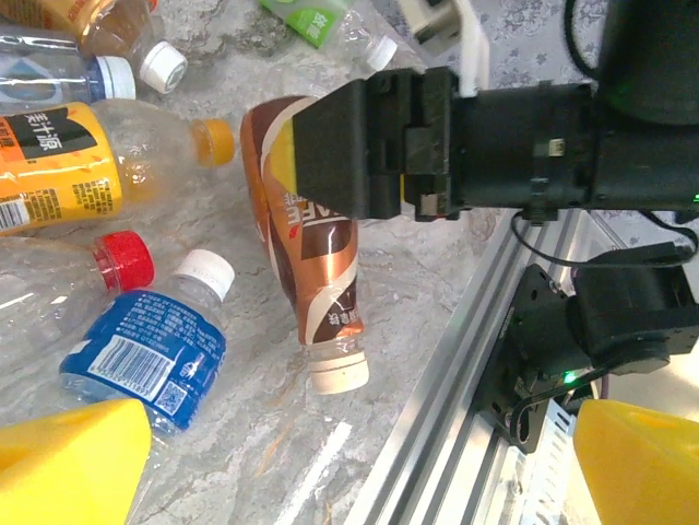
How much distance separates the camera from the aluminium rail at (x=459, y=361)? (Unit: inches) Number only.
14.5

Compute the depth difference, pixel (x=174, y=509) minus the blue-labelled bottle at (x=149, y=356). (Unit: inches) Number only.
1.4

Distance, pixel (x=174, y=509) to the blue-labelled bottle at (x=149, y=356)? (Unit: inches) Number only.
3.7

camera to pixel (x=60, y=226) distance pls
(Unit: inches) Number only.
9.7

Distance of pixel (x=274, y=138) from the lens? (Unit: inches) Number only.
8.9

